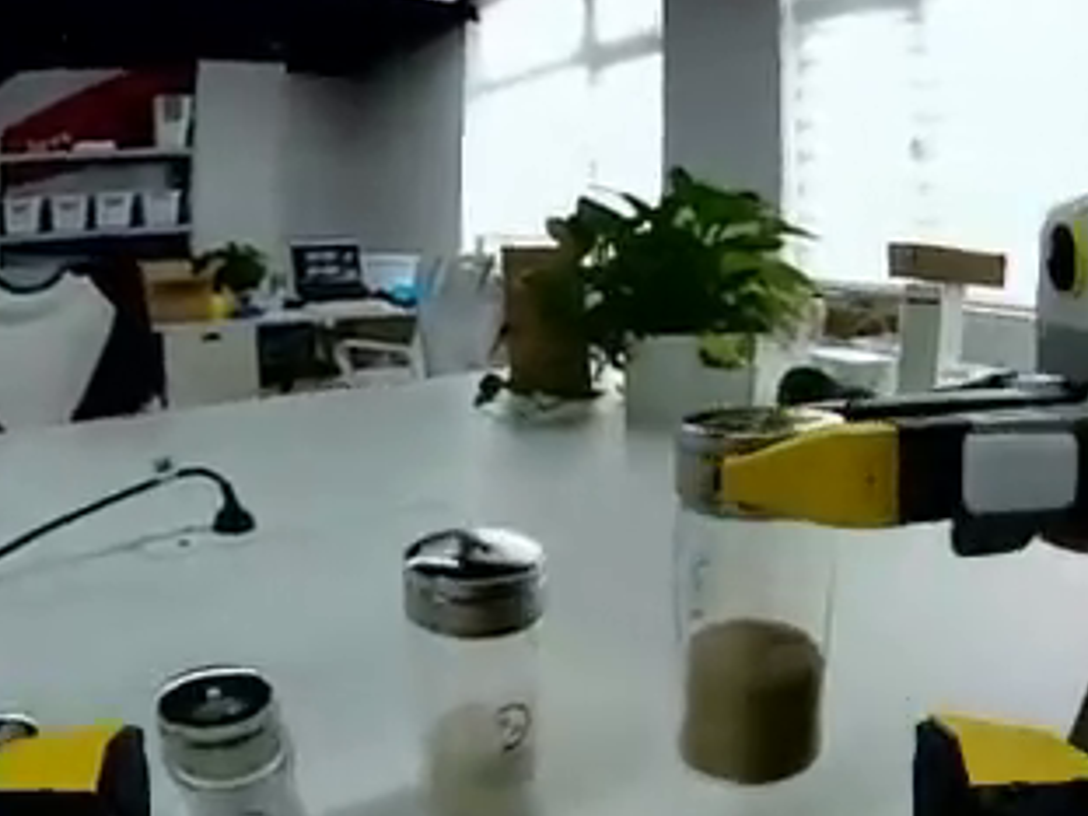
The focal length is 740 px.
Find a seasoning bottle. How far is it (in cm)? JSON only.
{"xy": [470, 576], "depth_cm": 25.1}
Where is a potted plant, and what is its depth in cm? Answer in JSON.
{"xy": [690, 278], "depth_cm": 97.6}
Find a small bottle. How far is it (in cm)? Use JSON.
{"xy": [222, 740], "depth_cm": 20.2}
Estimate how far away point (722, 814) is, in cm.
28.0
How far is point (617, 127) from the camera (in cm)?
333.5
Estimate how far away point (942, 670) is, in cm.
37.7
